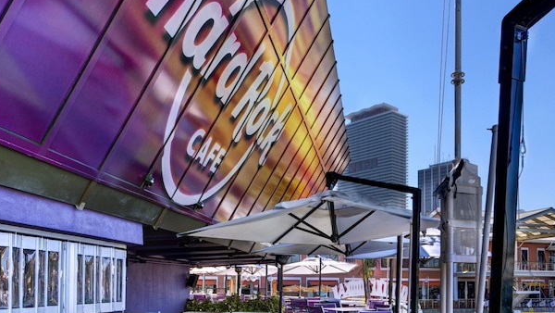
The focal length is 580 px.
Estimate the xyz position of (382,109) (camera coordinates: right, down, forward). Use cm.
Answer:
(1144, -504, 6339)

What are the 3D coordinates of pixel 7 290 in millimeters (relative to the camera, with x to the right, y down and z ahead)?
(-2338, 1161, 4995)

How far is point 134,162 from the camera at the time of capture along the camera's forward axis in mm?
7956

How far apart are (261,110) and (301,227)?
14.1 ft

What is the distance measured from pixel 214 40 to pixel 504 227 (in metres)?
6.73

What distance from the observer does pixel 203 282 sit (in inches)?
1920

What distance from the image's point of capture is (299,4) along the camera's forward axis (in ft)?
36.1

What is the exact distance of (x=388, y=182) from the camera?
828 centimetres

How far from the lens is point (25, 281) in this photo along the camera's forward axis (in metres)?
5.31

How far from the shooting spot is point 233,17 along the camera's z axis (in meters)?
8.66

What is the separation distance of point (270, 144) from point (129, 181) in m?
5.94

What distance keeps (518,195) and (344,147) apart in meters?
22.3

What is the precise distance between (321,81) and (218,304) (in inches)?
253

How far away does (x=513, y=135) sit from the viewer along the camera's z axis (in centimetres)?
235

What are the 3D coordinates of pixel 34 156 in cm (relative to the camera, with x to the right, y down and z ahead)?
(-243, 0, 587)

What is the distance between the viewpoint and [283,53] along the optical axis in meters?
11.3

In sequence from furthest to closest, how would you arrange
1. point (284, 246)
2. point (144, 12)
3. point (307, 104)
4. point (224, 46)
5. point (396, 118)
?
1. point (396, 118)
2. point (307, 104)
3. point (284, 246)
4. point (224, 46)
5. point (144, 12)

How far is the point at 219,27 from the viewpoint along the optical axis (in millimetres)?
8434

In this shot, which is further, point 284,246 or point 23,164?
point 284,246

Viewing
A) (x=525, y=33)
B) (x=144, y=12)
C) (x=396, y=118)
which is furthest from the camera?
(x=396, y=118)

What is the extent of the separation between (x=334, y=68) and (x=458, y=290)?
38895 mm

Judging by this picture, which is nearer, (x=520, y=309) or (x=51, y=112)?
(x=51, y=112)

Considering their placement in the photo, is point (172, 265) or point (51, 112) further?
point (172, 265)
